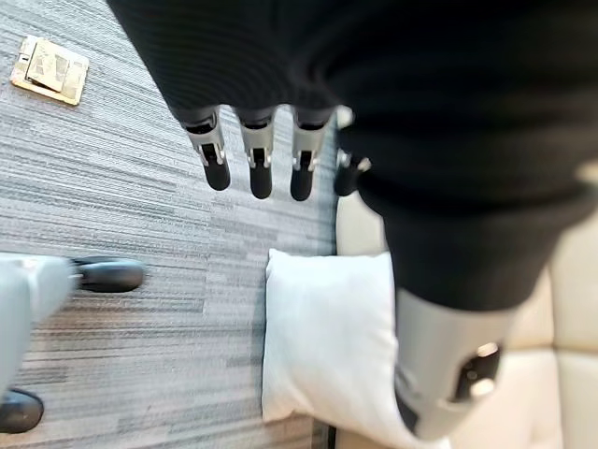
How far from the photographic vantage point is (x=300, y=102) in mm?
86

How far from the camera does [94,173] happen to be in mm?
547

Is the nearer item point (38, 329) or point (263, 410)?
point (38, 329)

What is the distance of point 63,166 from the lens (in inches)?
20.49

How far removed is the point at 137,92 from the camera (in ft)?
1.98

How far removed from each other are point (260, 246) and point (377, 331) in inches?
13.61

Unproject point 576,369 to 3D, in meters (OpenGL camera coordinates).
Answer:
(0.800, -0.376, -0.865)

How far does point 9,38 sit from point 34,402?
2.021ft

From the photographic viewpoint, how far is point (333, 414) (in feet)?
2.02

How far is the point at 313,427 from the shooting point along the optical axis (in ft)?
2.56

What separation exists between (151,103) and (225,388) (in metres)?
0.64

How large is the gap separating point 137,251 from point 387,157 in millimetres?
628

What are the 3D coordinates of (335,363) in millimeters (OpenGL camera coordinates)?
(61, -248, -599)

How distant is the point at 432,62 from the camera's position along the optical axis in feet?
0.15

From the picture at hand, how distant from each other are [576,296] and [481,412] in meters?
0.61

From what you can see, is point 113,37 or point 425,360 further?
point 113,37

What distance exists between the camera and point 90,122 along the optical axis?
550 millimetres

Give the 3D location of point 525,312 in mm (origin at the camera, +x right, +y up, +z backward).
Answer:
(547, -176, -732)

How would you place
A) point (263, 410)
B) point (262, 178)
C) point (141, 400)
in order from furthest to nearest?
point (263, 410), point (141, 400), point (262, 178)

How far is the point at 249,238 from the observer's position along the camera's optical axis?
720 mm

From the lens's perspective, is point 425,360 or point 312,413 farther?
point 312,413

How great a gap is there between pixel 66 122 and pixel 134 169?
12.9 centimetres

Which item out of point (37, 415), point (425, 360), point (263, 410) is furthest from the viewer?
point (263, 410)
